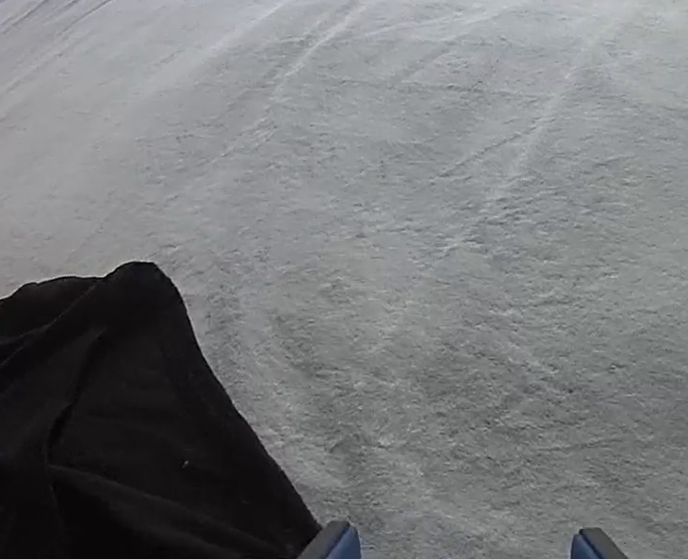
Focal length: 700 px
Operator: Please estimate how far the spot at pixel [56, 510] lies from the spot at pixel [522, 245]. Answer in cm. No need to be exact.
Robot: 18 cm
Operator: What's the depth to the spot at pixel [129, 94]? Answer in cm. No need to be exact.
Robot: 45 cm
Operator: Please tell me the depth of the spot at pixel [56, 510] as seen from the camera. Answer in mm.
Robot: 187 mm
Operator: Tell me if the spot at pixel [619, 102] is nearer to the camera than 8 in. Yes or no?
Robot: no
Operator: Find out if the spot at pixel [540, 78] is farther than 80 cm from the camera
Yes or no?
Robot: no
